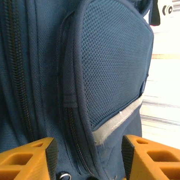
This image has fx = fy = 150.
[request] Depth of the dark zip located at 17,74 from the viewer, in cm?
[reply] ~7.9 centimeters
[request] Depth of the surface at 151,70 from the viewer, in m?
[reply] ~0.696 meters
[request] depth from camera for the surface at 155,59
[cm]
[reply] ~69.4 centimeters
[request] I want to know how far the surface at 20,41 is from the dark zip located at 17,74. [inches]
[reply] ~0.7 inches
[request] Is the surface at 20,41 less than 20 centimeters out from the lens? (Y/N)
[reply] Y
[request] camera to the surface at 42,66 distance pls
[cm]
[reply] ~8.4 centimeters
